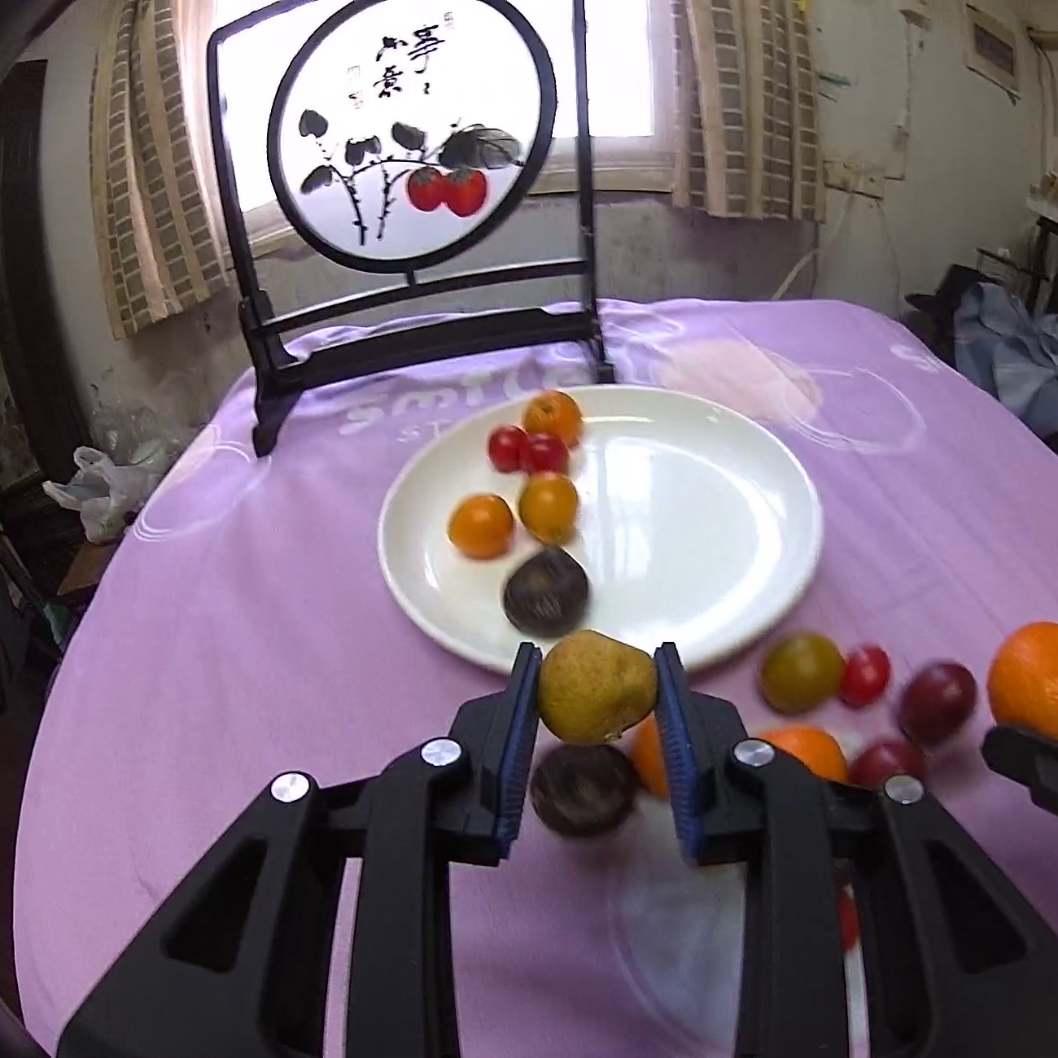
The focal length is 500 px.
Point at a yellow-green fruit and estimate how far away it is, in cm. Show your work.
Location: (595, 684)
Opposite edges: (597, 632), (597, 743)
Size in the image = 743 - 632 = 111 px
True size ≈ 2.5 cm
Depth = focal length × true size / size in the image = 500 × 2.5 / 111 = 11.3 cm
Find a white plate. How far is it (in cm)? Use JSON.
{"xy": [699, 538], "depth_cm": 29.1}
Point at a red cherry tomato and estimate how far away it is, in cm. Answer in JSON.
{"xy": [867, 674], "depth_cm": 20.1}
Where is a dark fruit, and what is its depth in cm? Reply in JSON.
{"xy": [938, 699], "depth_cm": 17.3}
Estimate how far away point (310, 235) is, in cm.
37.3
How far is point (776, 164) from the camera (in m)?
0.73
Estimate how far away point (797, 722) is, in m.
0.21
